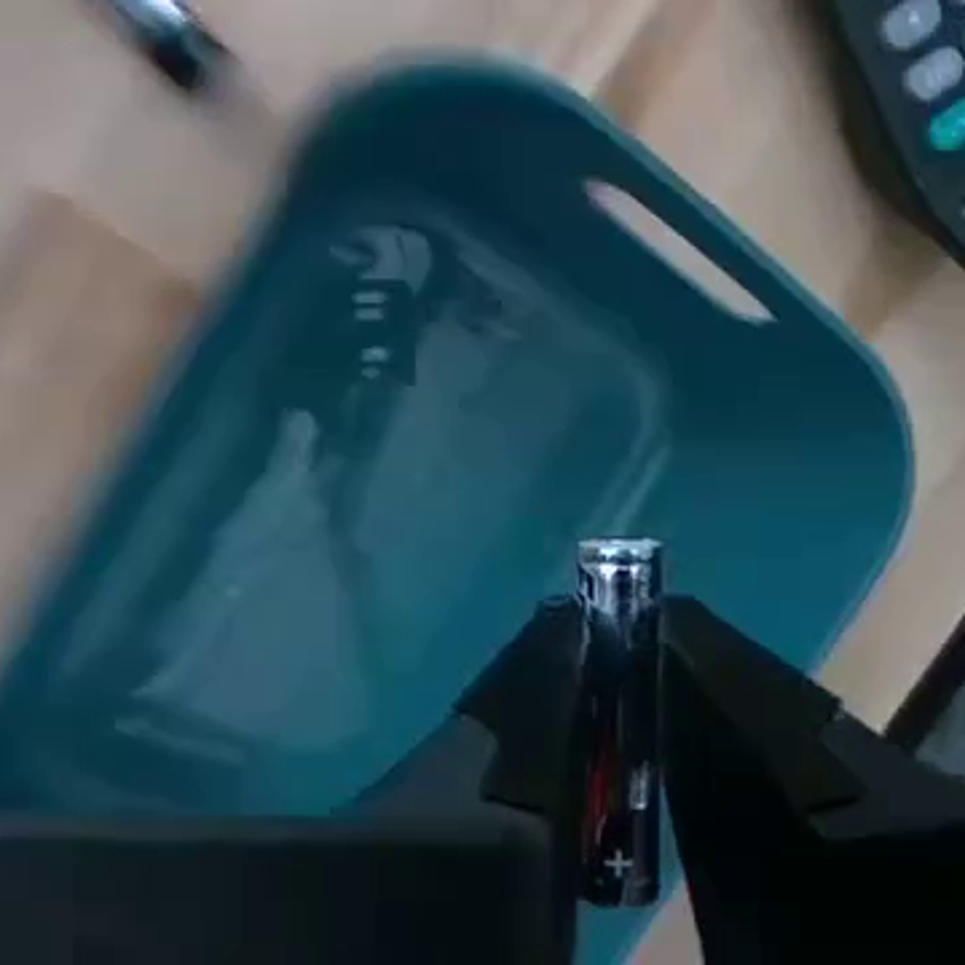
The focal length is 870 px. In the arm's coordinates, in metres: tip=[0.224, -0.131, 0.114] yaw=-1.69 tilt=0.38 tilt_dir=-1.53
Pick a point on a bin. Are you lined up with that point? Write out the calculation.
Bin: pixel (223, 483)
Where the gripper would land: (405, 433)
Error right in the picture: about -0.045 m
Error up in the picture: about -0.008 m
Picture right, in the arm's axes = (cos(yaw), sin(yaw)) = (cos(-1.69), sin(-1.69)) = (-0.119, -0.993)
Picture up, in the arm's axes = (-sin(yaw), cos(yaw)) = (0.993, -0.119)
Move = error right * picture right + error up * picture up = -0.045 * (-0.119, -0.993) + (-0.008) * (0.993, -0.119) = (-0.003, 0.046) m
Goal = tip + move = (0.224, -0.131) + (-0.003, 0.046) = (0.221, -0.085) m
Distance to move = sqrt((-0.003)^2 + 0.046^2) = 0.046 m
Lined up (within 0.02 m)? 0.046 >= 0.02, so no
